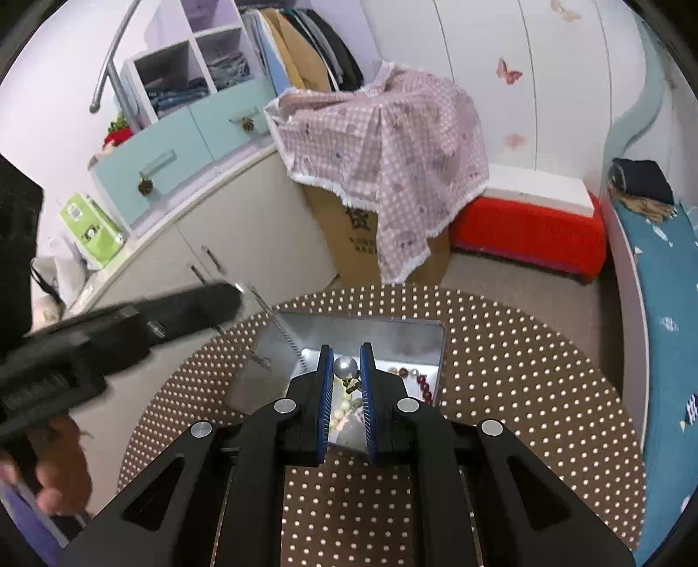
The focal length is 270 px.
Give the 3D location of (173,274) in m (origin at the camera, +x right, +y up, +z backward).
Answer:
(-0.507, 0.049, -0.688)

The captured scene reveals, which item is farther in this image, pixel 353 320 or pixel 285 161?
pixel 285 161

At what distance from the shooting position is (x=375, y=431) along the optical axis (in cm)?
7.0

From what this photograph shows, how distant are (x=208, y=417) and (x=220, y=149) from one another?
0.89m

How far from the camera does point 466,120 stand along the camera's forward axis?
86.8 centimetres

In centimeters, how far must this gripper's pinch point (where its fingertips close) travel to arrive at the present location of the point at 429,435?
7.0

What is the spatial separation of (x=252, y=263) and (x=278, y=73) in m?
0.78

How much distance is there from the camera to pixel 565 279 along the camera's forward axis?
0.97 metres

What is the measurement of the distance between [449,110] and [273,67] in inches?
27.80

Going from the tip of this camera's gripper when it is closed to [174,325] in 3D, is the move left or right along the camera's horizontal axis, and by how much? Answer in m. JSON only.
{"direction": "left", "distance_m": 0.063}

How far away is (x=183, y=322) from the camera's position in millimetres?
87

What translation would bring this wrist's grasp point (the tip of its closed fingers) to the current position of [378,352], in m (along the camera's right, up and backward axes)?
(0.028, -0.016, -0.096)

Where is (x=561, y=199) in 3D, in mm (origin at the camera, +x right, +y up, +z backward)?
(882, 369, -783)

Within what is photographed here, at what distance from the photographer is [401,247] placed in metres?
0.76

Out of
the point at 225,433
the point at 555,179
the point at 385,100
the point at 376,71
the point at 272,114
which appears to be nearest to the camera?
the point at 225,433

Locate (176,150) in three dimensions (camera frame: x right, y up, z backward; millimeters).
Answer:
(-542, 451, -660)

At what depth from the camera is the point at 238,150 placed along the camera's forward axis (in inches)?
33.29

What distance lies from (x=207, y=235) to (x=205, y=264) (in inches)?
3.65

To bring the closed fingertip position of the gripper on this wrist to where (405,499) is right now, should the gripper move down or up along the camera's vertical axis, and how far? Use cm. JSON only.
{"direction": "down", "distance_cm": 11.4}

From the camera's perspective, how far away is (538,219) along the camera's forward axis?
868mm

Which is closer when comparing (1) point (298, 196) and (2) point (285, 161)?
(2) point (285, 161)

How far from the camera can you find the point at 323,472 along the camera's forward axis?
0.18 meters

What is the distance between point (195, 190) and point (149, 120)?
12.37 inches

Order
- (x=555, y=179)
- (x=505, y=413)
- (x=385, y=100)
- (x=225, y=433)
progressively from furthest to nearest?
(x=555, y=179)
(x=385, y=100)
(x=505, y=413)
(x=225, y=433)

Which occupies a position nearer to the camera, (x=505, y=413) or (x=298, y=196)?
(x=505, y=413)

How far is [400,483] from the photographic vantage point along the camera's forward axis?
159 mm

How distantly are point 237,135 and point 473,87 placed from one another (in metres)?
1.07
